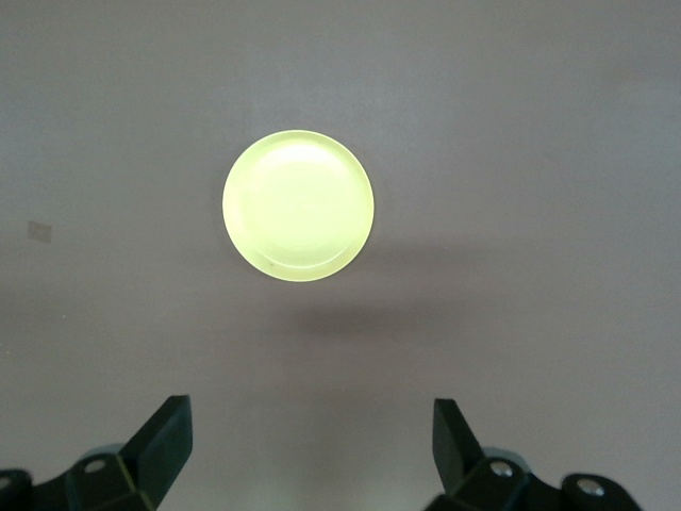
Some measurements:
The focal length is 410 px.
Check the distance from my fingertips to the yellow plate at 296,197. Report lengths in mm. The distance from the fingertips to the yellow plate at 296,197 is 386 millimetres.
